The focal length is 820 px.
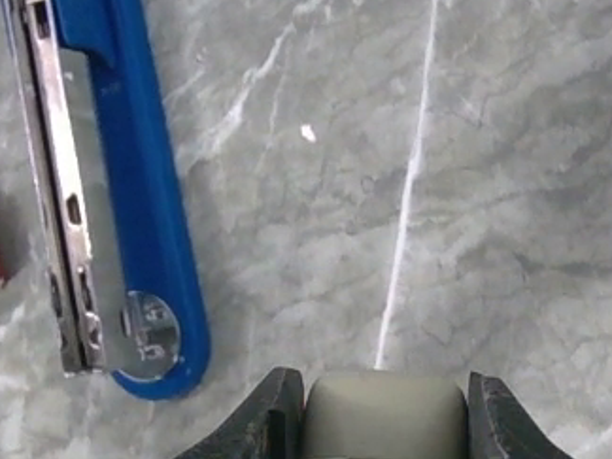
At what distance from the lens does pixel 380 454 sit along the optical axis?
0.125 metres

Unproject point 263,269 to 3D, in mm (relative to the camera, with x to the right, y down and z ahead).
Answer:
(-12, 12, 256)

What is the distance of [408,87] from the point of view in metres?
0.234

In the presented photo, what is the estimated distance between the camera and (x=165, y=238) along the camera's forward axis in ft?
0.860

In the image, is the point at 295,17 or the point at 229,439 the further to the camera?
the point at 295,17

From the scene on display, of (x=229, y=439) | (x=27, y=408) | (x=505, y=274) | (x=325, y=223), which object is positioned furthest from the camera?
(x=27, y=408)

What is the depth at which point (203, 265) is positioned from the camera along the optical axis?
0.266m

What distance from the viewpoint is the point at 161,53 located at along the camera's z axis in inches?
10.58

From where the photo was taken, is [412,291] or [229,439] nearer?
[229,439]

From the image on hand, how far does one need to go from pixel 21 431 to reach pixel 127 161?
10.8 centimetres

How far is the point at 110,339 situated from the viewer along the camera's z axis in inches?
9.60

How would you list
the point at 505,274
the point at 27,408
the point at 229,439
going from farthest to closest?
the point at 27,408 → the point at 505,274 → the point at 229,439

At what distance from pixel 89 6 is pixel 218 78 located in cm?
4.2

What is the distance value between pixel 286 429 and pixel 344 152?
0.422 ft

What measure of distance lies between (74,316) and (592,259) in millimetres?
149

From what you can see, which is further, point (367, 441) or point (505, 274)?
point (505, 274)

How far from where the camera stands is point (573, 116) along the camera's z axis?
0.702ft

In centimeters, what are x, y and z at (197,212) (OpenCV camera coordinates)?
(-3.3, -0.5, 26.6)

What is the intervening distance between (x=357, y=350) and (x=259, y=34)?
98mm

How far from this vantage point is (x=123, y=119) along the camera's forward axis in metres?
0.265

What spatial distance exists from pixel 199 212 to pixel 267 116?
0.124 feet

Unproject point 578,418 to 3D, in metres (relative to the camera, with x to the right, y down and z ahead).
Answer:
(0.075, 0.052, 0.215)

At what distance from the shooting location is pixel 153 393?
0.872 ft
